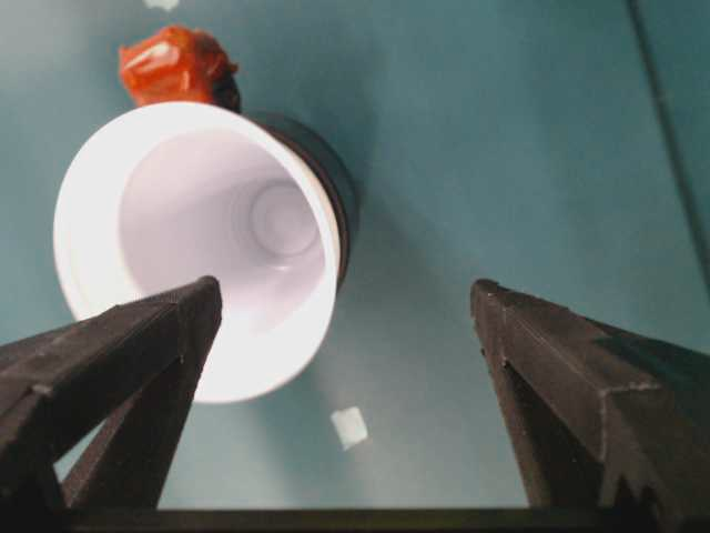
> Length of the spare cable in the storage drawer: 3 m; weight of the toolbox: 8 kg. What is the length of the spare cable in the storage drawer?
3 m
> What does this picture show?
A robot gripper's dark jaws are seen above a blue-green surface holding a white-rimmed, cup-like container, a shiny red-orange item and small pale patches.
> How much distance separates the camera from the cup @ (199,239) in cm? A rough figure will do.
24
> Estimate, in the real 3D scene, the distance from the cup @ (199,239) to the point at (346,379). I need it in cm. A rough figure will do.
9
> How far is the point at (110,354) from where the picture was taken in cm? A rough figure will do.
8
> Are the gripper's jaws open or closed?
The gripper's jaws are open.
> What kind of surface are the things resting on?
A flat blue-green surface
